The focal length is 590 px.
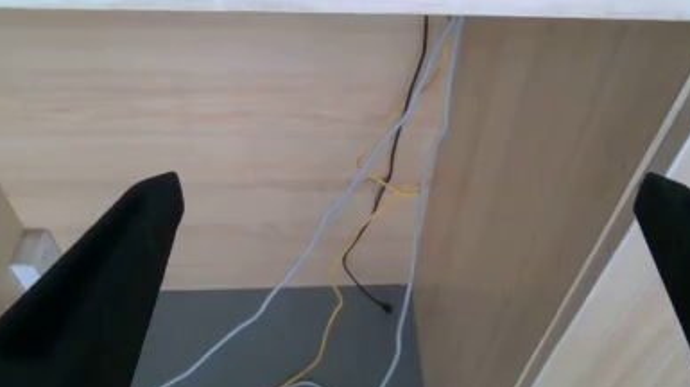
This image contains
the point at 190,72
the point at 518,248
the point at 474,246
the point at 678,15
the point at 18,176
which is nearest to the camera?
the point at 678,15

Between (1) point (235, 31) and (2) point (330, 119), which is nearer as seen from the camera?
(1) point (235, 31)

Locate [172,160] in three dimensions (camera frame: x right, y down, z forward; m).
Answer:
(-0.285, -0.053, 0.985)

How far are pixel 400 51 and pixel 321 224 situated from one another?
385 millimetres

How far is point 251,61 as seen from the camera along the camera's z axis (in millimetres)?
853

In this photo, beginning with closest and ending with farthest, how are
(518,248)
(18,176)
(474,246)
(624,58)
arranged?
(624,58), (518,248), (474,246), (18,176)

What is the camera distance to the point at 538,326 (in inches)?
21.59

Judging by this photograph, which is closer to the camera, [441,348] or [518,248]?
[518,248]

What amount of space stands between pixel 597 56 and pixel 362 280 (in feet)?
2.801

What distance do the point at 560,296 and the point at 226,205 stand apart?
68.7cm

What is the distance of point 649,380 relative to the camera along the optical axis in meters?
0.562

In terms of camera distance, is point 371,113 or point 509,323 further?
point 371,113

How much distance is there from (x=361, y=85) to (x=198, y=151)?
0.292 m

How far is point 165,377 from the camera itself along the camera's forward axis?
1104mm

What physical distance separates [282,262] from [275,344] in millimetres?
162

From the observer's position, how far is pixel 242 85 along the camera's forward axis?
88.0 cm

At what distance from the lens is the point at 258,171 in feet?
3.291

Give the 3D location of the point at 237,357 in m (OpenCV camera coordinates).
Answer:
(-0.209, 0.317, 1.131)

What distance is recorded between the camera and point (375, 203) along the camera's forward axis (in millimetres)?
1064

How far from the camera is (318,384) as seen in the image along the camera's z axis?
43.39 inches

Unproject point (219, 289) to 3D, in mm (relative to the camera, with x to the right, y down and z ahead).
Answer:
(-262, 200, 1222)

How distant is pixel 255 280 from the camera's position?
1.228 meters

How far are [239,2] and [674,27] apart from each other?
25.1 centimetres
